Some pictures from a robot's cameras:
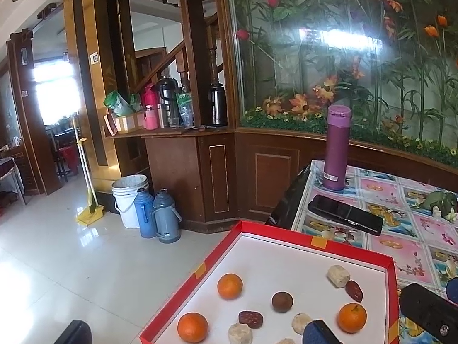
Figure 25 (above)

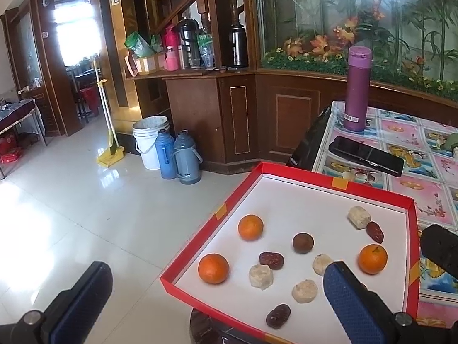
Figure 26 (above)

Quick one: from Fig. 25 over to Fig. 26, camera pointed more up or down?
down
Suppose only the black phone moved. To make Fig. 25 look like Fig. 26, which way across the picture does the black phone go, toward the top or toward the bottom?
toward the top
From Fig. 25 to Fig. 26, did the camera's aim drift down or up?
down
